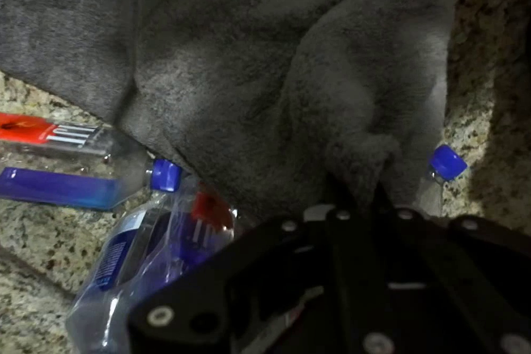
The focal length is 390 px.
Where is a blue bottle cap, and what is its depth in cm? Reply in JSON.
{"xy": [447, 161], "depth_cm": 35.3}
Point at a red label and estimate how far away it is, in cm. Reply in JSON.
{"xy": [23, 130], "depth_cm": 30.6}
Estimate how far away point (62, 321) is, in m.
0.491
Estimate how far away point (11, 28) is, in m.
0.306
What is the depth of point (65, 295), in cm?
47.0
